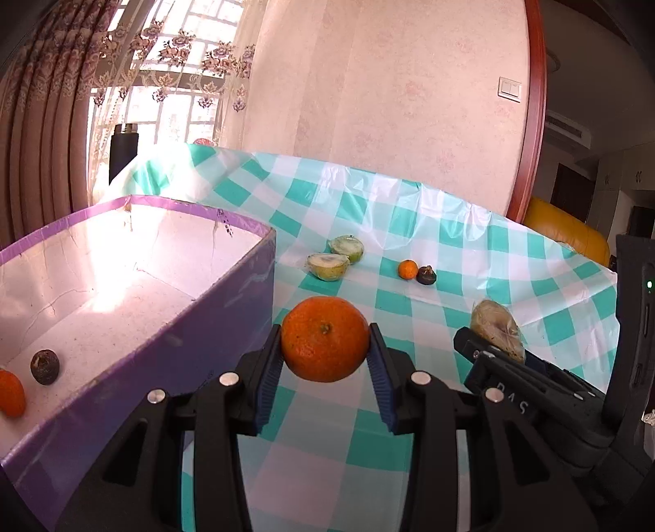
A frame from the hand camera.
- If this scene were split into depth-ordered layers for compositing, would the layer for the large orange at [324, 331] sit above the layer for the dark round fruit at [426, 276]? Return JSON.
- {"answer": "yes"}
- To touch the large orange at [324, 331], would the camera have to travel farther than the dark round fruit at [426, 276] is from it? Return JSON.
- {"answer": "no"}
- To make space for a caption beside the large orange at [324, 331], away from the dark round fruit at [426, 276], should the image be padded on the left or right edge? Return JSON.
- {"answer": "left"}
